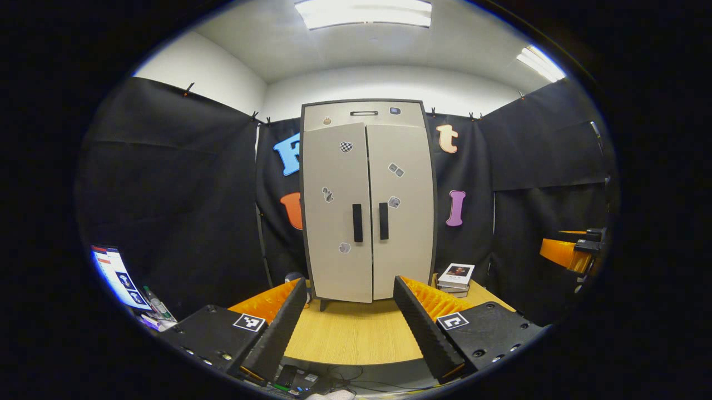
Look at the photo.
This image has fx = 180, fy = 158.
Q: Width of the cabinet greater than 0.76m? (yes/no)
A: No
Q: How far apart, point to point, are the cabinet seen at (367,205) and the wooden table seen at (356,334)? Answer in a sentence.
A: The vector from the cabinet to the wooden table has a length of 0.570m.
